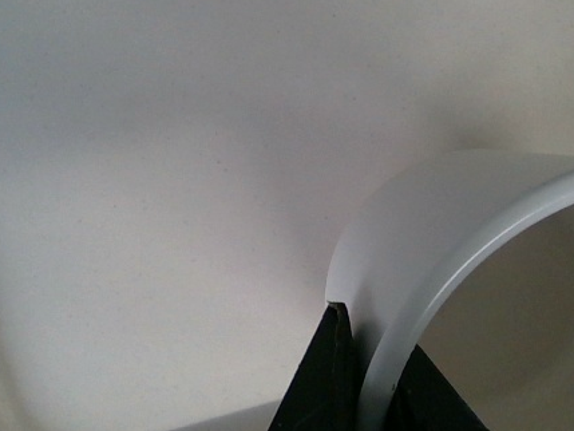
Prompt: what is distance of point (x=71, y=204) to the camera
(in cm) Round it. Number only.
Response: 18

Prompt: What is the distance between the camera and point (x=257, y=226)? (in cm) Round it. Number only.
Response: 18

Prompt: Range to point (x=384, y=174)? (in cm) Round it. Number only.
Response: 18

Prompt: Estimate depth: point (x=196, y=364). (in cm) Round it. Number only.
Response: 18

